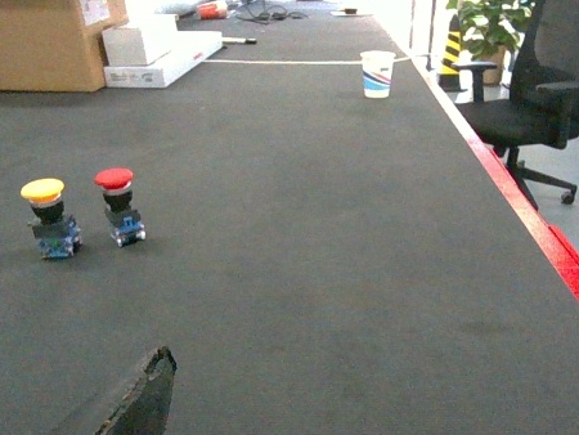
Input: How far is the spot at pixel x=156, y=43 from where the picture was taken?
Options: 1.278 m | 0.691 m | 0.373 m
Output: 1.278 m
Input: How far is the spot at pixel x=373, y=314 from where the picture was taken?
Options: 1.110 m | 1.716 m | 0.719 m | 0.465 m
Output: 0.465 m
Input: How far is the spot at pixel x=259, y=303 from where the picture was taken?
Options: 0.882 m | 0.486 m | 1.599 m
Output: 0.486 m
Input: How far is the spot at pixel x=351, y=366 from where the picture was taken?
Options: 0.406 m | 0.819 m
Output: 0.406 m
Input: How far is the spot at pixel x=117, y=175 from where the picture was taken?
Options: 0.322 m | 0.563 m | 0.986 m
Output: 0.563 m
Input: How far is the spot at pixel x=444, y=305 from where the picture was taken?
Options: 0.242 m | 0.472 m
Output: 0.472 m
